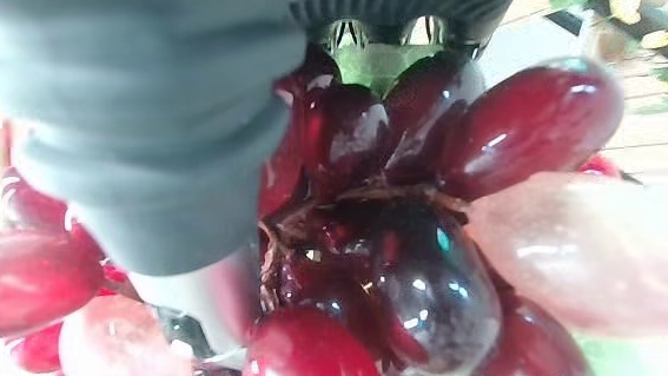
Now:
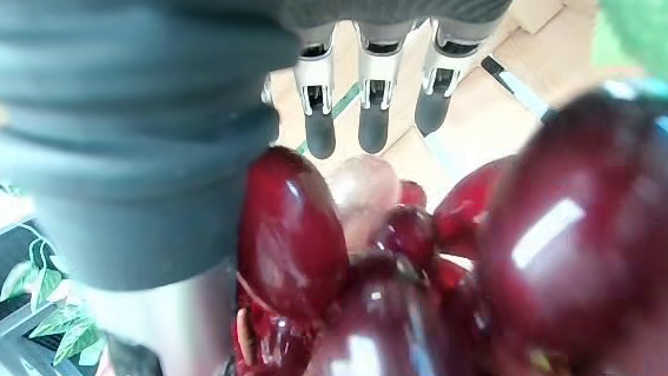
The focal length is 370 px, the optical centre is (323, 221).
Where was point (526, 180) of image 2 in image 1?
on the gripper
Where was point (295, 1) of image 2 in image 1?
on the gripper
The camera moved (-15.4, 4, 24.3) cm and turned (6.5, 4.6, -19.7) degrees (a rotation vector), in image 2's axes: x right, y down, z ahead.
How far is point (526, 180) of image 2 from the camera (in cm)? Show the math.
In image 1: it moves with the camera, so can't triangulate
Estimated depth ≈ 7.1 cm
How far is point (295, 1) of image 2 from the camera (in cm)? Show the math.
In image 1: it moves with the camera, so can't triangulate
Estimated depth ≈ 6.0 cm
